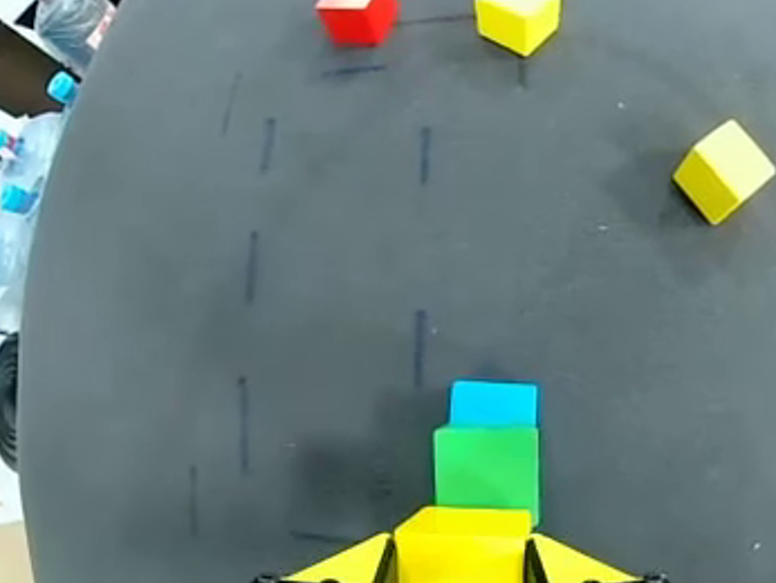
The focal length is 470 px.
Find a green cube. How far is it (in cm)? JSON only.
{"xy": [485, 465], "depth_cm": 13.2}
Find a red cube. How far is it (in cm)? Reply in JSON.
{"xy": [359, 3], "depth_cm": 18.0}
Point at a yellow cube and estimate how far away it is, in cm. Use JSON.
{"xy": [519, 10], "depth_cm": 17.1}
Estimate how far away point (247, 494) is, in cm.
20.0
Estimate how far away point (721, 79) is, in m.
0.190
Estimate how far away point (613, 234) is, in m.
0.191
